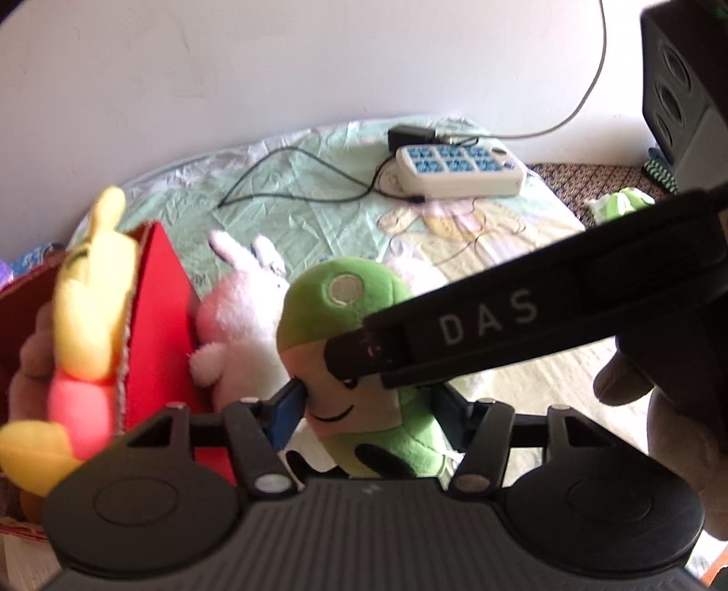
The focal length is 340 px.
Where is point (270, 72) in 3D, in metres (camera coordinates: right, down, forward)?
(-0.172, -0.379, 0.442)

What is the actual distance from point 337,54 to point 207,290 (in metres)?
0.435

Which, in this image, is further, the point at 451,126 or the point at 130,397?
the point at 451,126

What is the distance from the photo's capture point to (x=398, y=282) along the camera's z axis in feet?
0.488

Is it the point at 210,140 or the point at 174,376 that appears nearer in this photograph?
the point at 174,376

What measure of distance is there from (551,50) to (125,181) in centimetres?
89.8

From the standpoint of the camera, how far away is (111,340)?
122mm

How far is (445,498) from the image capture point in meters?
0.056

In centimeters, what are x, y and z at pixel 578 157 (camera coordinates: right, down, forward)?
(54.9, -39.1, 73.1)

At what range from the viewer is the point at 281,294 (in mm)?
238

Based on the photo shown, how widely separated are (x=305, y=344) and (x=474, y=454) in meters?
0.088

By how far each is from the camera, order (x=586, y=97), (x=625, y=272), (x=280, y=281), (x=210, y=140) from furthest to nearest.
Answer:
(x=586, y=97) → (x=210, y=140) → (x=280, y=281) → (x=625, y=272)

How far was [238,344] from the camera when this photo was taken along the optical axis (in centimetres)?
20.5

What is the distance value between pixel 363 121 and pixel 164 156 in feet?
1.203

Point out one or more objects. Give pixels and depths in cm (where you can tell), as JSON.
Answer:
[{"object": "black speaker", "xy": [683, 82]}, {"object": "red box", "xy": [159, 318], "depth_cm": 16.4}, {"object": "green plush", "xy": [351, 318], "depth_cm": 13.6}]

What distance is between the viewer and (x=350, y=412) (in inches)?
5.59

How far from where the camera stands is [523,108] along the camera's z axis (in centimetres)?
59.9

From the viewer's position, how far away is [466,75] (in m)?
0.524
